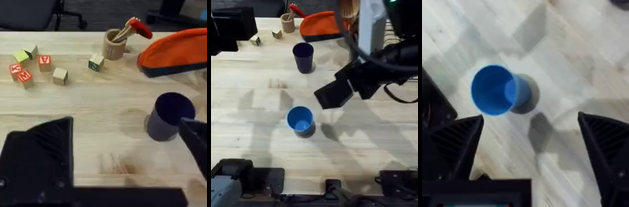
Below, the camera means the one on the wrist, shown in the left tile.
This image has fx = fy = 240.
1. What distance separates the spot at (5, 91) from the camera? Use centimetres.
56.8 cm.
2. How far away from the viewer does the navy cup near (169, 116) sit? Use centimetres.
53.6 cm.
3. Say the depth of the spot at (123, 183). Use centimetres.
49.3 cm.
